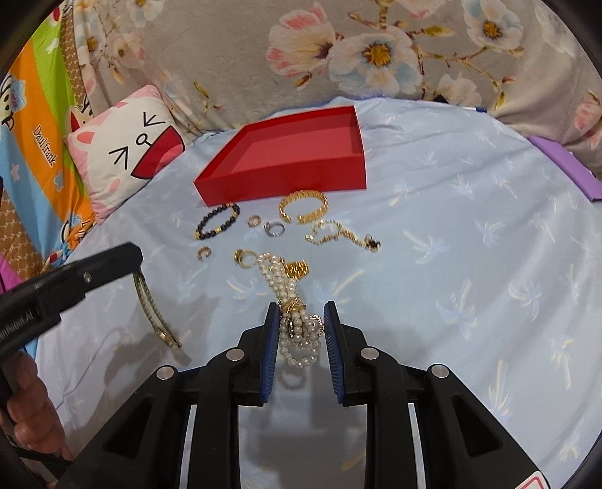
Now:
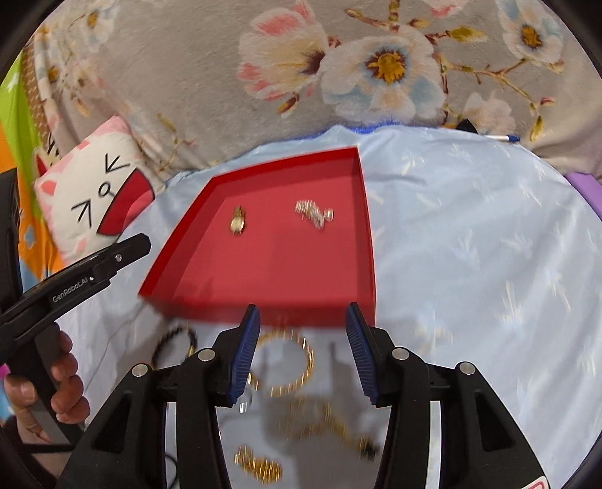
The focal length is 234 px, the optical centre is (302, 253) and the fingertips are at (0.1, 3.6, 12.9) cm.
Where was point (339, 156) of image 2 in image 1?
[340, 112]
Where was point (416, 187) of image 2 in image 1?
[396, 132]
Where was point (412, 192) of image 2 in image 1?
[393, 134]
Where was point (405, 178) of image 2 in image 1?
[387, 126]
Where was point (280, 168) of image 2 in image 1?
[296, 120]
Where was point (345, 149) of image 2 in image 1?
[345, 107]
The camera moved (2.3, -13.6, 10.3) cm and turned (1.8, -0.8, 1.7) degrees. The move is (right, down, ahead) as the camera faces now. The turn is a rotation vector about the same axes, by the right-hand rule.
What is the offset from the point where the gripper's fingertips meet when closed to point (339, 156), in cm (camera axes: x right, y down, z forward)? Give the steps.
Same point in image 1: (340, 112)
Lens distortion: too large to triangulate
Depth ≈ 31.0 cm
Right of the camera ≈ 5.2 cm
Down from the camera ≈ -13.8 cm
From the fingertips = (right, down, depth) − fingertips = (5.2, -13.8, 31.0) − (0.1, 3.6, 12.9) = (5.1, -17.4, 18.1) cm
Is that point where the fingertips would close? no
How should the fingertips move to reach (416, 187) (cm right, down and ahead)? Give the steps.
Same point in image 1: (396, 132)
Lens distortion: too large to triangulate
Depth ≈ 27.7 cm
Right of the camera ≈ 15.3 cm
Down from the camera ≈ -8.8 cm
From the fingertips = (right, down, depth) − fingertips = (15.3, -8.8, 27.7) − (0.1, 3.6, 12.9) = (15.2, -12.4, 14.8) cm
Is that point where the fingertips would close? no
